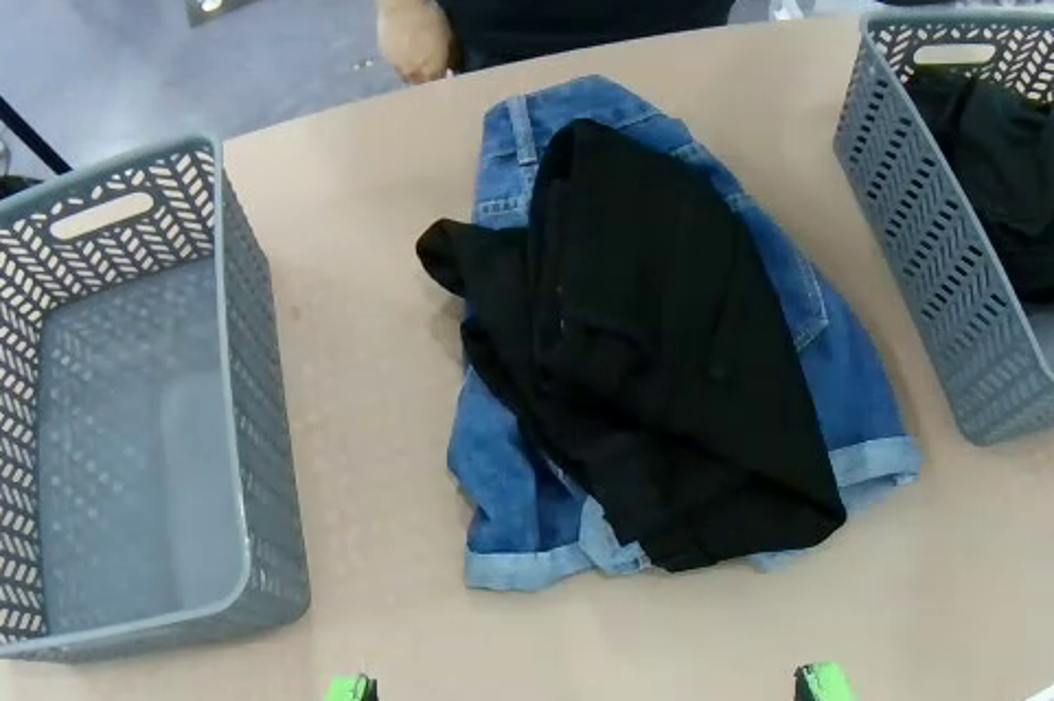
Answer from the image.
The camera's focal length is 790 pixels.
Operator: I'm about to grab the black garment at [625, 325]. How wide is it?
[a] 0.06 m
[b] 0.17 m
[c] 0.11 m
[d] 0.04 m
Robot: b
